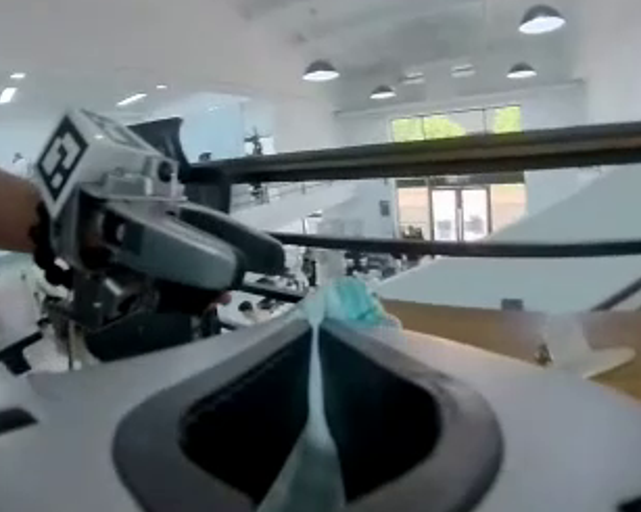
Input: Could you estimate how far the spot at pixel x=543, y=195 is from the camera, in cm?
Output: 583.9
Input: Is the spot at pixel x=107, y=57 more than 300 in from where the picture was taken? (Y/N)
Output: N
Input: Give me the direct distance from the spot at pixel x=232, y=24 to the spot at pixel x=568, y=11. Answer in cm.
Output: 608.1
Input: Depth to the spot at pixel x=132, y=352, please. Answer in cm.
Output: 82.8
